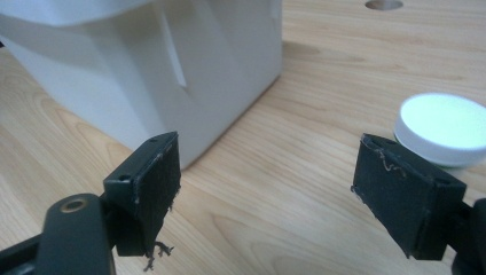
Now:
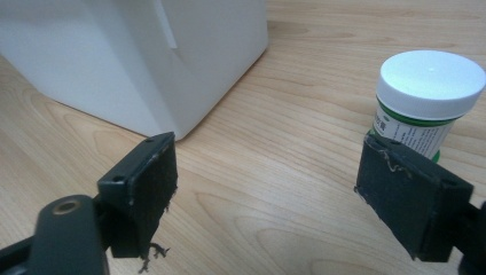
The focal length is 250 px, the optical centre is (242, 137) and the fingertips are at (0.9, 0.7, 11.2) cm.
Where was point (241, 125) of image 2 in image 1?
[255, 147]
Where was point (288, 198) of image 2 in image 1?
[303, 226]
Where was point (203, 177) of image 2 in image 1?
[219, 199]
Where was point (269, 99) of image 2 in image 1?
[283, 121]
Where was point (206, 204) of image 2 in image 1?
[222, 226]
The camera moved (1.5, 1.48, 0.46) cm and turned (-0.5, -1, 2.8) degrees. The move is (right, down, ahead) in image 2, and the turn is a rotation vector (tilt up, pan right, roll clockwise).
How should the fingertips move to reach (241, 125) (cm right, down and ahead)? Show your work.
In image 1: (255, 147)
Lens distortion: small
Without the rotation = (255, 147) rotated by (0.5, 1, -2.8) degrees = (260, 144)
Shift in x = 260 - 241 = 19 px
Pixels from centre = 260 - 242 = 18 px
Depth = (focal length × move right - pixels from centre × move ahead) / shift = (250 × 1.5 - 18 × 0.46) / 19 = (375 - 8.28) / 19 = 366.72 / 19 = 19.3 cm
Right of the camera = (x - centre x) × depth / focal length = (241 - 242) × 19.3 / 250 = -0.1 cm
Down from the camera = (y - centre y) × depth / focal length = (125 - 137) × 19.3 / 250 = -0.9 cm
From the fingertips = (right, down, depth) - fingertips = (-0.1, -0.9, 19.3) - (0.9, 0.7, 11.2) = (-1.0, -1.6, 8.1) cm
Would closing now pinch that exact spot? no
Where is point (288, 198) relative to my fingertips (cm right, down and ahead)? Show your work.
In image 1: (303, 226)
Lens distortion: small
Without the rotation = (303, 226) rotated by (0.5, 1, -2.8) degrees = (312, 221)
Shift in x = 312 - 288 = 24 px
Pixels from centre = 312 - 242 = 70 px
Depth = (focal length × move right - pixels from centre × move ahead) / shift = (250 × 1.5 - 70 × 0.46) / 24 = (375 - 32.2) / 24 = 342.8 / 24 = 14.3 cm
Right of the camera = (x - centre x) × depth / focal length = (288 - 242) × 14.3 / 250 = 2.6 cm
Down from the camera = (y - centre y) × depth / focal length = (198 - 137) × 14.3 / 250 = 3.5 cm
From the fingertips = (right, down, depth) - fingertips = (2.6, 3.5, 14.3) - (0.9, 0.7, 11.2) = (1.7, 2.8, 3.1) cm
Would closing now pinch that exact spot? no
